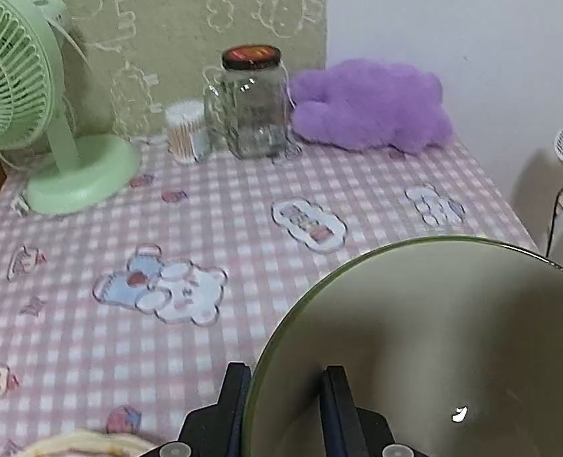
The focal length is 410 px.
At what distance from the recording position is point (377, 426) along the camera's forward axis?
3.35 inches

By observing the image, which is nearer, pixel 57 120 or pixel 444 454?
pixel 444 454

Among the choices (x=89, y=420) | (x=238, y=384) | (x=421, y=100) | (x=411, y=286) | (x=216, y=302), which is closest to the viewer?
(x=238, y=384)

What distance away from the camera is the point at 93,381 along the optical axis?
0.998 ft

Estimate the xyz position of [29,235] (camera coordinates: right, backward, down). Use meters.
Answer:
(-0.316, -0.444, 0.001)

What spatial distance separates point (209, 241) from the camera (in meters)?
0.43

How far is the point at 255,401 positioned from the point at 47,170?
0.55 meters

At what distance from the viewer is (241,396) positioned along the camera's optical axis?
98 mm

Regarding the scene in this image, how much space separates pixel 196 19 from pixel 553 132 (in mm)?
679

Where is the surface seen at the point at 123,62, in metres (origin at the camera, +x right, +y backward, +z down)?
(-0.226, -0.526, -0.246)

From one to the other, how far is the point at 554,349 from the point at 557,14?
680 millimetres

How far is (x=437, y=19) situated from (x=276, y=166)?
1.103 ft

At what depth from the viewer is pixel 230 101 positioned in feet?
1.59

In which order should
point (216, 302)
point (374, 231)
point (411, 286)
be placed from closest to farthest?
point (411, 286) → point (216, 302) → point (374, 231)

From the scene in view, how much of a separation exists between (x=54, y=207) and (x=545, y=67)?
0.81 meters

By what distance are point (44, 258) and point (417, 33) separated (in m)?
0.59

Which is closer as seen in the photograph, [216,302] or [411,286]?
[411,286]

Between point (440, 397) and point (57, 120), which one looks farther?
point (57, 120)

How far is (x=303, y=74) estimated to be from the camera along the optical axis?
1.806 feet

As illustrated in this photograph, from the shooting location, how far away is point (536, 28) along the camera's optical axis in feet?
1.73

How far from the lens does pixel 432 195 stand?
484 mm

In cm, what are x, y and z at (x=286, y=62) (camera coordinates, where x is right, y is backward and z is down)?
(0.7, -56.1, -24.4)

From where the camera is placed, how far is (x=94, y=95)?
0.55 metres
